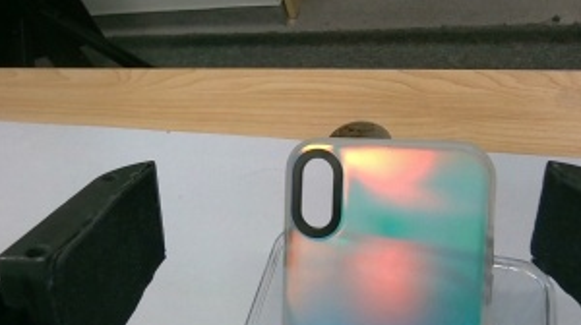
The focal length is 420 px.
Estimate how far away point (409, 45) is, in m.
1.291
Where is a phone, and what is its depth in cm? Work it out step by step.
Location: (388, 264)
Endpoints: (286, 260), (491, 264)
Apparent size = sqrt((491 - 286)^2 + (264 - 260)^2) = 205 px
True size ≈ 7.1 cm
Distance from the camera = focal length * true size / apparent size = 420 * 7.1 / 205 = 14.5 cm
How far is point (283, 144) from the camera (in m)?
0.298
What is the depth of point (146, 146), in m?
0.327
